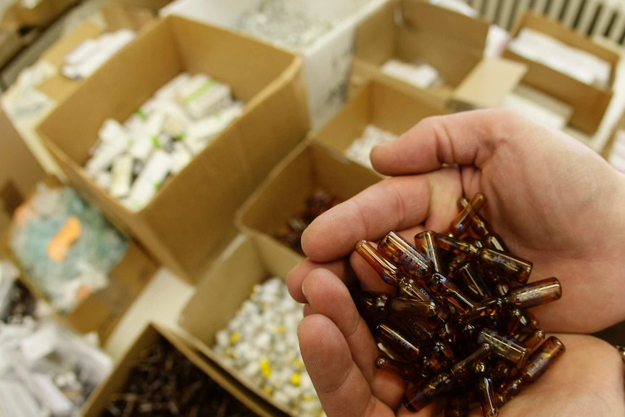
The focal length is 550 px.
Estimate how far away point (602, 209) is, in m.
0.302
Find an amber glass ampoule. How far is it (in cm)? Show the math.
Location: (522, 297)
Edge pixels: (471, 312), (561, 286)
Span in pixels = √((561 - 471)² + (312 - 286)²) = 94 px
Physical span ≈ 5.0 cm
Distance = focal length × physical span / span in pixels = 550 × 5.0 / 94 = 29.3 cm
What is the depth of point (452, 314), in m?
0.296
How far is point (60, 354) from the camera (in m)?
0.422
